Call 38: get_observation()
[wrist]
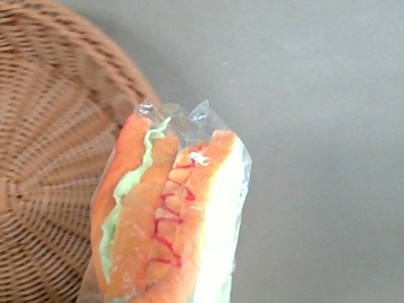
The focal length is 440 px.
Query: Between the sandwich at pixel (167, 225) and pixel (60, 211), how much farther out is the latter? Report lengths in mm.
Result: 189mm
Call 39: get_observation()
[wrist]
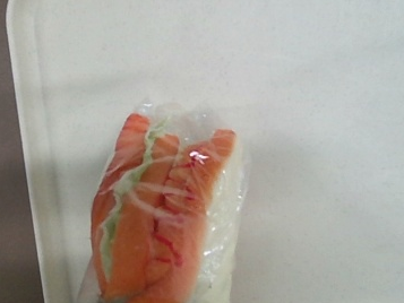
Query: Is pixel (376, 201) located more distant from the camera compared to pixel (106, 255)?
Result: Yes
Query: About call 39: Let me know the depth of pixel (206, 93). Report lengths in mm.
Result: 231mm
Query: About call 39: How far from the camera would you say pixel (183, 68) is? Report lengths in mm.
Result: 230mm
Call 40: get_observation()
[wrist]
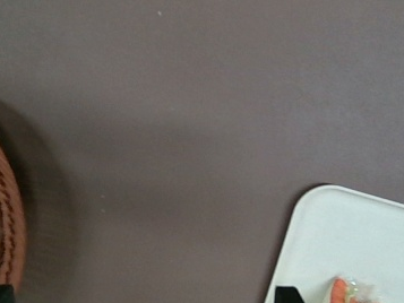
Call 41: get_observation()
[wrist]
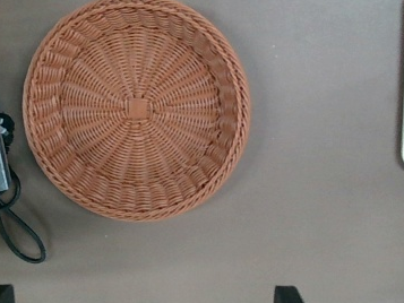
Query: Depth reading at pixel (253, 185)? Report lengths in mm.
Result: 645mm
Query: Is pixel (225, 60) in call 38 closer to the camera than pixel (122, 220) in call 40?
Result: Yes
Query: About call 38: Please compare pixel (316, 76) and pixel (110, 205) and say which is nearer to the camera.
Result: Pixel (110, 205)
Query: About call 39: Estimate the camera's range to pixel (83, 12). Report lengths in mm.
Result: 230mm
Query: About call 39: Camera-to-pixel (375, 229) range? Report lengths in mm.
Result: 234mm
